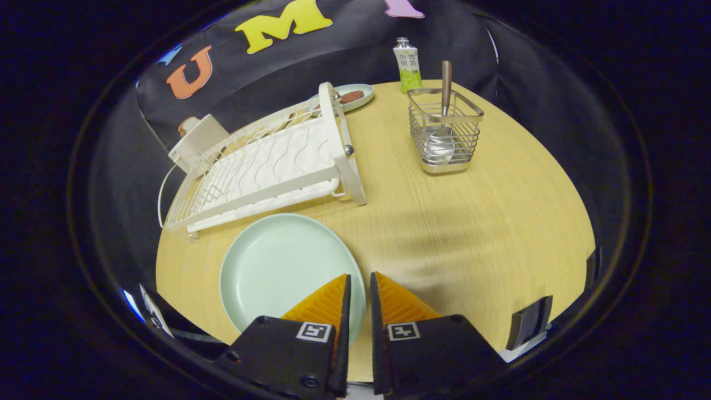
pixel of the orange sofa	Not in frame
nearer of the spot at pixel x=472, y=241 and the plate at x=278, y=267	The spot at pixel x=472, y=241
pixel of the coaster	Can't see any coaster
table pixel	x=446, y=222
